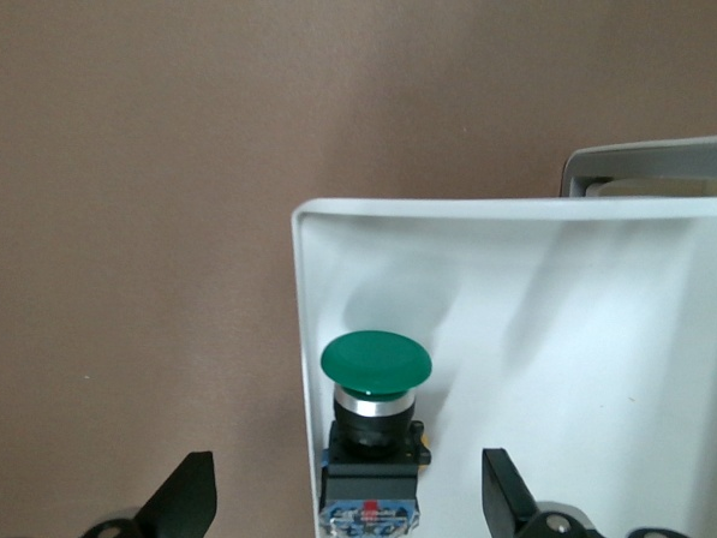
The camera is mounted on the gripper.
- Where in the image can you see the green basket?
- not found
